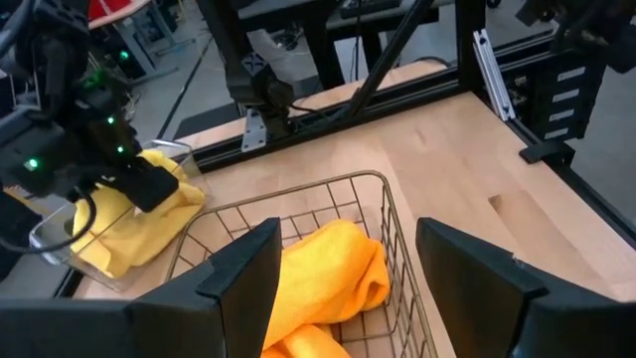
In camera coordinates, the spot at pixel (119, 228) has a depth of 19 inches.
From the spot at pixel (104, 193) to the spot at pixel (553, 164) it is 24 inches.
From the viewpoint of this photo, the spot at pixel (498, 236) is 15 inches away.
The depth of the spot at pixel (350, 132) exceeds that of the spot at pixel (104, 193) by 6 inches.
